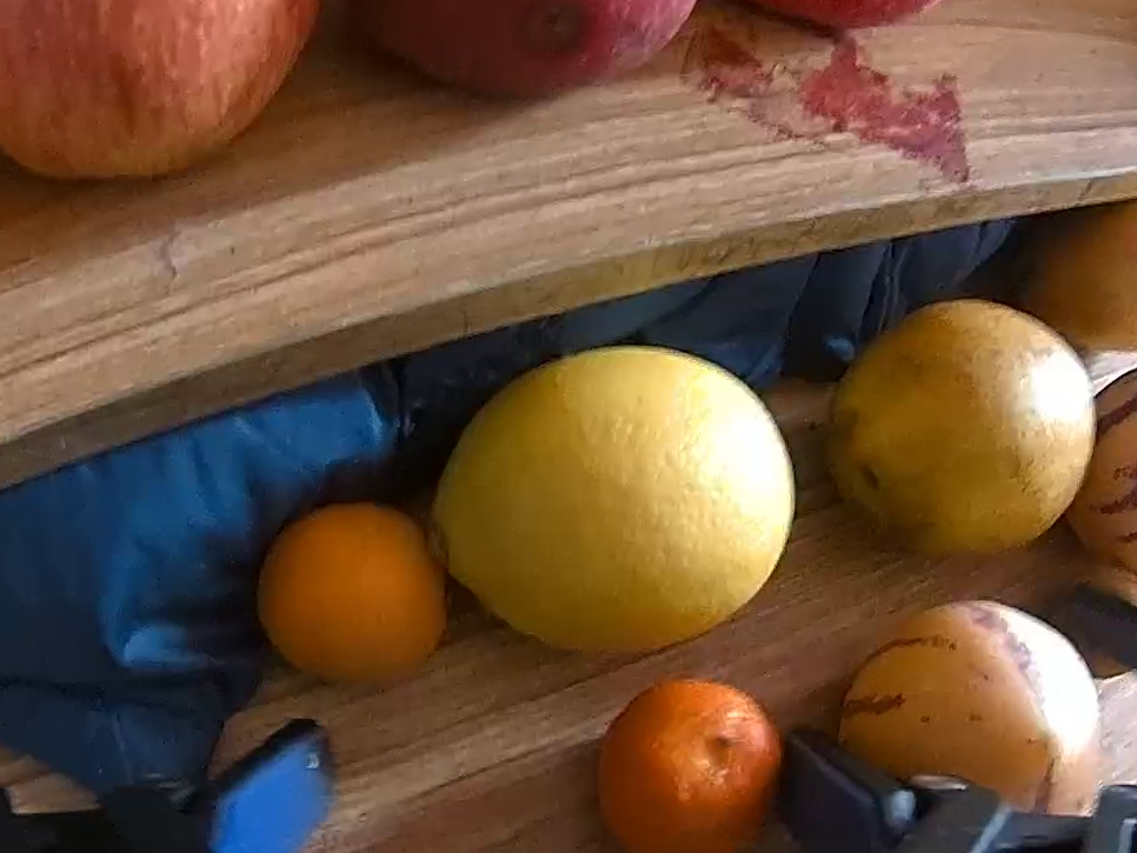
width across the big yellow citrus	58mm
sensor-to-tangerine distance	137mm
viewer distance to the dark blue cloth	129mm
